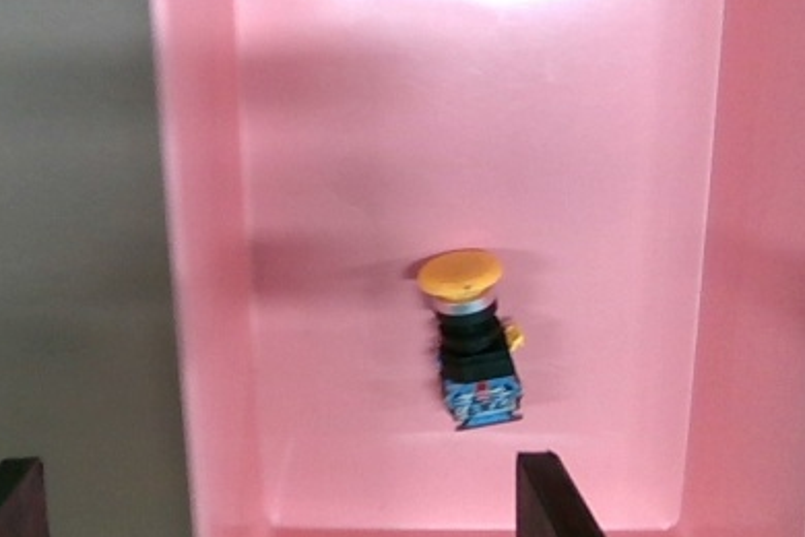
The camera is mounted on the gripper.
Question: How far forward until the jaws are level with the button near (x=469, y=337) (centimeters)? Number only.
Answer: 20.1

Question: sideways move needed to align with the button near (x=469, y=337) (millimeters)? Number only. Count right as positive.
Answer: +75

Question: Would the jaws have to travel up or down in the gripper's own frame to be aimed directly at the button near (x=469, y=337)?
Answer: down

